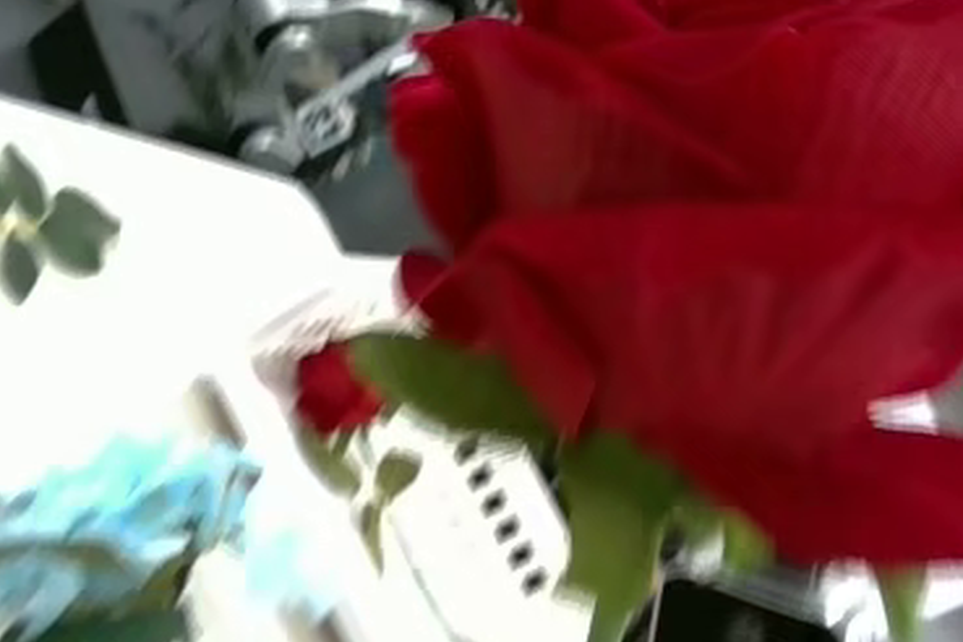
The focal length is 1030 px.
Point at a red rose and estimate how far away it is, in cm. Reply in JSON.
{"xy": [327, 387], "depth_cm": 75.2}
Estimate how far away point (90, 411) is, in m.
0.574
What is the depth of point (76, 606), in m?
0.433
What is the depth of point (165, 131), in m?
2.285
